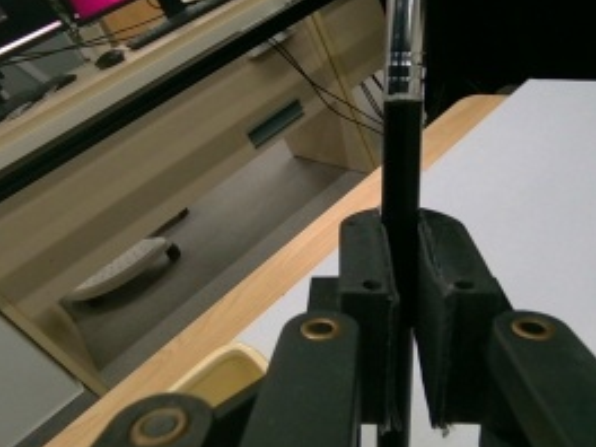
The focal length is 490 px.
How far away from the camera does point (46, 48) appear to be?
5.266 ft

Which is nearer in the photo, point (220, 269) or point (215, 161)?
point (215, 161)

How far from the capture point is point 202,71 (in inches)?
42.49

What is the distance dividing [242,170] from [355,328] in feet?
7.641

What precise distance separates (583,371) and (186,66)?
1.120 metres

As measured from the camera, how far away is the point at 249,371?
0.815ft

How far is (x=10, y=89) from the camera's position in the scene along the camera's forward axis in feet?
5.872

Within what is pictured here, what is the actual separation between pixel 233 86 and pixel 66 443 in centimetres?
117.6

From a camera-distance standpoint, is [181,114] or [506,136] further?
[181,114]

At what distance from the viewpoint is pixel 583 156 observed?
41.1 centimetres

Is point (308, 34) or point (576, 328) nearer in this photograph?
point (576, 328)

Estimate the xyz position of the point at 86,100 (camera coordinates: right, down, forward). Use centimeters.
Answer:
(-51.4, -30.3, 126.1)

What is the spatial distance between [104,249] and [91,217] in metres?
0.099

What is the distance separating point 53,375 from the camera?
1.391 meters

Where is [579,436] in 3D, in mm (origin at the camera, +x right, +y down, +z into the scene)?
(29, 22, 48)

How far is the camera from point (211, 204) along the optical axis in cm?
222.6

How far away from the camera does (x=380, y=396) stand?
3.01 inches

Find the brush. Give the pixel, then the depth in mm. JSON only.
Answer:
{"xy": [402, 123], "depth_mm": 90}
